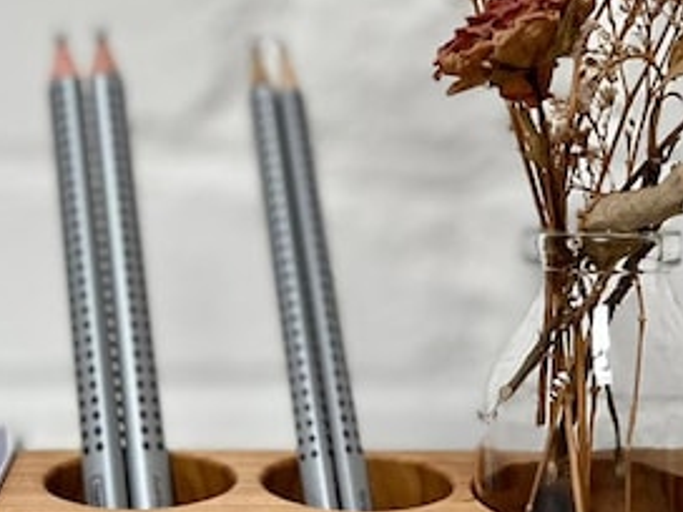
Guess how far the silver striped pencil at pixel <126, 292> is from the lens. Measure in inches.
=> 28.4 inches.
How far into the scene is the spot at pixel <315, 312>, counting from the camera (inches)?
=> 28.7 inches.
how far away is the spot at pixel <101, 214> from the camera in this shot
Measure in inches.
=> 29.0 inches.
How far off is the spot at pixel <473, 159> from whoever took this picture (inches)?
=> 39.8 inches.
